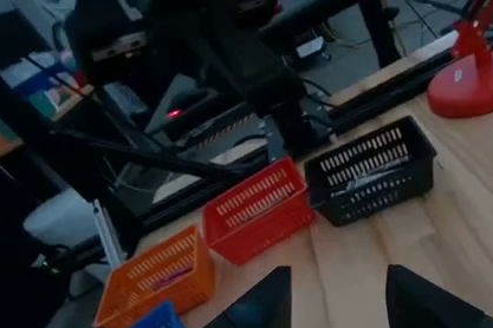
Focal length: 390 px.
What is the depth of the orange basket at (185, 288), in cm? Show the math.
True size ≈ 16.2 cm
Opposite edges: (93, 322), (210, 256)
Size in the image = √((210 - 93)² + (322 - 256)²) = 134 px
Depth = focal length × true size / size in the image = 390 × 16.2 / 134 = 47.1 cm
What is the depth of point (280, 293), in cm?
8.4
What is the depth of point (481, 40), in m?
0.533
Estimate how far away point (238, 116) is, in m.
1.053
